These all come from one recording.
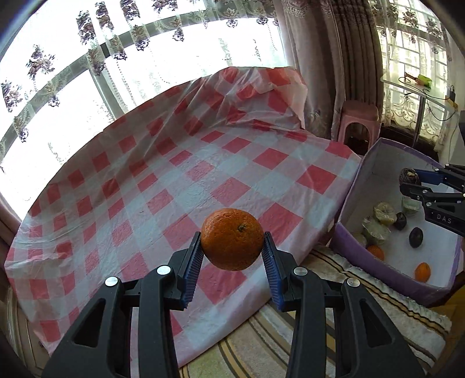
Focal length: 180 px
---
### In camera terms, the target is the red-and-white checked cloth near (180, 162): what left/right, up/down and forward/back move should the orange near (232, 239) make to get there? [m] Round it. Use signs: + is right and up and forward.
(-0.14, +0.11, +0.35)

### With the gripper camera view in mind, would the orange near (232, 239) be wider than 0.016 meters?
yes

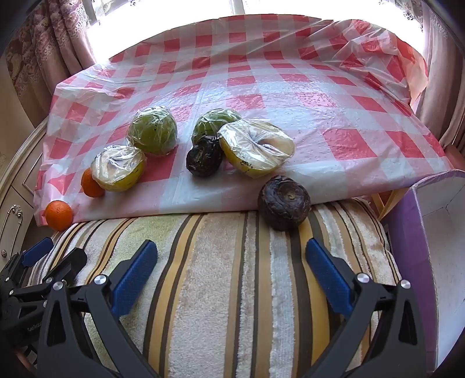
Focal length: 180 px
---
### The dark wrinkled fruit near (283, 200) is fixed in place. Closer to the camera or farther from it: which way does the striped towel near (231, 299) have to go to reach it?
farther

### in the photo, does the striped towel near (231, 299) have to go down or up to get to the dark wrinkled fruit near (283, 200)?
up

